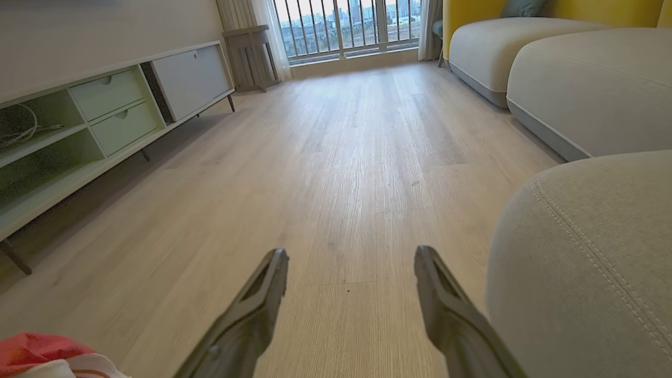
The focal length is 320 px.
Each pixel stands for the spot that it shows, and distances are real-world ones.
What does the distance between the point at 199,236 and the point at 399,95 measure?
5.598 ft

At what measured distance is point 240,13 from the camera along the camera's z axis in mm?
3326

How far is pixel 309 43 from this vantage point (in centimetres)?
384.7

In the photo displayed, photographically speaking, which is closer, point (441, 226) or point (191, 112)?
point (441, 226)

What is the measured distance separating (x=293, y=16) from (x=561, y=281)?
4057 millimetres

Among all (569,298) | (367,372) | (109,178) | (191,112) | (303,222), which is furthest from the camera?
(191,112)

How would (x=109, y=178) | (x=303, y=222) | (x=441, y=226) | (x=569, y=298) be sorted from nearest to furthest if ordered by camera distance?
1. (x=569, y=298)
2. (x=441, y=226)
3. (x=303, y=222)
4. (x=109, y=178)

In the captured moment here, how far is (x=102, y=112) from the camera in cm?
141.1

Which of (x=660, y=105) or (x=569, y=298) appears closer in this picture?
(x=569, y=298)

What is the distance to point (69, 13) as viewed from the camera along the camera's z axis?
5.571ft

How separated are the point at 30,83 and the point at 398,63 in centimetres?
305.0

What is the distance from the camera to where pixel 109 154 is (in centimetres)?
142.6

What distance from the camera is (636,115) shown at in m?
0.688

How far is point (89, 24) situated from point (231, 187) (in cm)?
135.3

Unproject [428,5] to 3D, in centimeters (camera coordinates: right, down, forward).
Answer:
(93.7, -185.7, 326.8)

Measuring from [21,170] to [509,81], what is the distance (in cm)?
216.4

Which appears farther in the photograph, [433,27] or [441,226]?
[433,27]

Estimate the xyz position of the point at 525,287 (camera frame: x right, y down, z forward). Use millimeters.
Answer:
(213, 110, 343)

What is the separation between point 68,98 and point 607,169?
166.3cm

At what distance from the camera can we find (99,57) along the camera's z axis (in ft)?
6.093

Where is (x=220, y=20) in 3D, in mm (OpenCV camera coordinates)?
(-1167, -1711, 3349)

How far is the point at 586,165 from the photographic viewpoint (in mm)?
362

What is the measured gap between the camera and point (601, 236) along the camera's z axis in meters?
0.272
